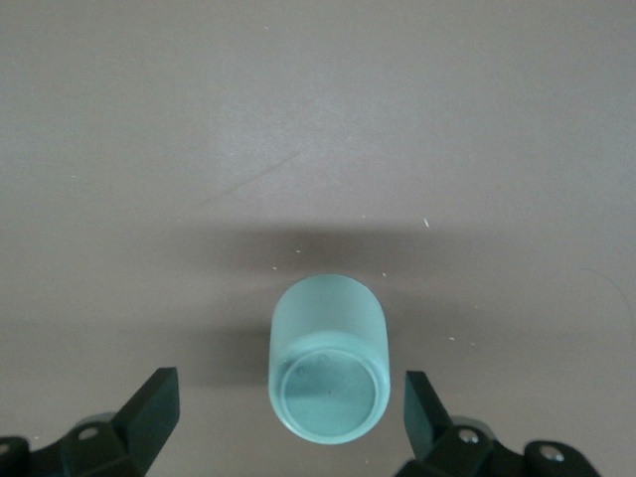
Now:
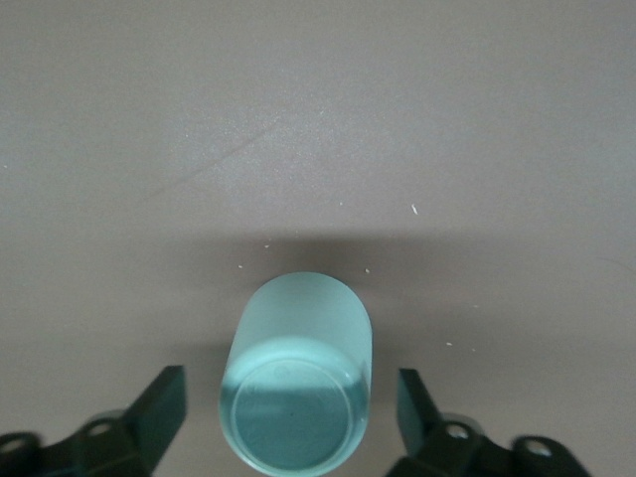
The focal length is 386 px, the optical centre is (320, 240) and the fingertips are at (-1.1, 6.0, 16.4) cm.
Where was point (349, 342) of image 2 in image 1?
[374, 335]
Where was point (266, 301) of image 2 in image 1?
[302, 300]
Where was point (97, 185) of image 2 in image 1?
[152, 194]
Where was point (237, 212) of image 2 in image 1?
[273, 221]
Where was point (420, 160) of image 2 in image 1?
[433, 181]
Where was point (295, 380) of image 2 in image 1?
[333, 365]
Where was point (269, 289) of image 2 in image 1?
[303, 289]
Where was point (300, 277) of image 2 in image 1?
[328, 279]
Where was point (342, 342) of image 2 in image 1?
[368, 335]
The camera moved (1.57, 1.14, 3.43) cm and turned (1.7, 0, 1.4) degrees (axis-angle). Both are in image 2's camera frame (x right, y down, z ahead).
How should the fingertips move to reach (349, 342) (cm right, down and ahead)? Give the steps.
Match in image 1: (374, 335)
Lens distortion: small
With the camera's turn undone = (374, 335) rotated by (-1.7, 0, -1.4) degrees = (377, 346)
Shift in x = 377 − 349 = 28 px
Pixels from centre = 377 − 320 = 57 px
Depth = (focal length × move right − pixels from centre × move ahead) / shift = (386 × 1.57 − 57 × 3.43) / 28 = (606.02 − 195.51) / 28 = 410.51 / 28 = 14.7 cm
Right of the camera = (x − centre x) × depth / focal length = (349 − 320) × 14.7 / 386 = 1.1 cm
Down from the camera = (y − centre y) × depth / focal length = (342 − 240) × 14.7 / 386 = 3.9 cm
Offset = (right, down, depth) − fingertips = (1.1, 3.9, 14.7) − (-1.1, 6.0, 16.4) = (2.2, -2.1, -1.7) cm
Is that point where the fingertips would close? no
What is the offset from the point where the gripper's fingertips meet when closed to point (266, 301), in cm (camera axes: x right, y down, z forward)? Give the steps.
Match in image 1: (302, 300)
Lens distortion: small
With the camera's turn undone = (302, 300) rotated by (-1.7, 0, -1.4) degrees = (304, 312)
Shift in x = 304 − 266 = 38 px
Pixels from centre = 304 − 320 = -16 px
Depth = (focal length × move right − pixels from centre × move ahead) / shift = (386 × 1.57 − (-16) × 3.43) / 38 = (606.02 − (-54.88)) / 38 = 660.9 / 38 = 17.4 cm
Right of the camera = (x − centre x) × depth / focal length = (266 − 320) × 17.4 / 386 = -2.4 cm
Down from the camera = (y − centre y) × depth / focal length = (301 − 240) × 17.4 / 386 = 2.7 cm
Offset = (right, down, depth) − fingertips = (-2.4, 2.7, 17.4) − (-1.1, 6.0, 16.4) = (-1.3, -3.3, 1.0) cm
Is that point where the fingertips would close? no
